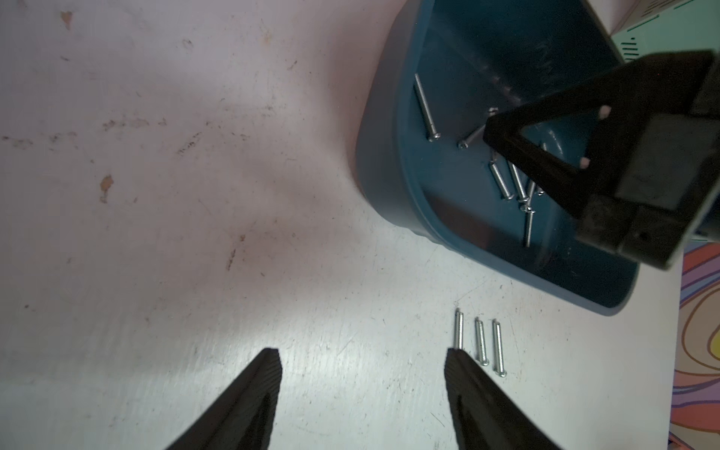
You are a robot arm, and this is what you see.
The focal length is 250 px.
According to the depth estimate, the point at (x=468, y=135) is 197 mm from the camera.
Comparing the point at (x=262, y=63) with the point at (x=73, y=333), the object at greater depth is the point at (x=262, y=63).
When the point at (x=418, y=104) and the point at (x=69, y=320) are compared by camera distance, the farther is the point at (x=418, y=104).
